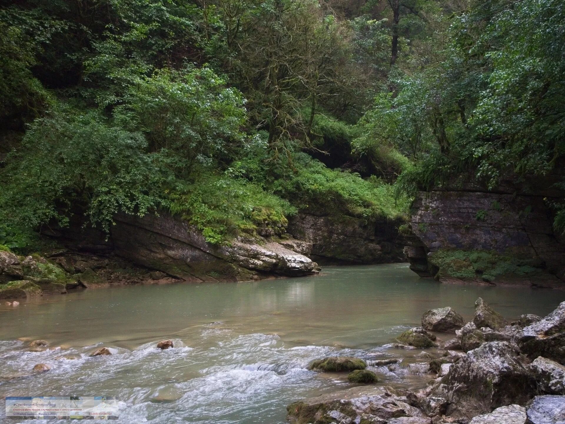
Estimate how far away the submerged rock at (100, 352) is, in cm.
637.9
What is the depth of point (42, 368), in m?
5.676
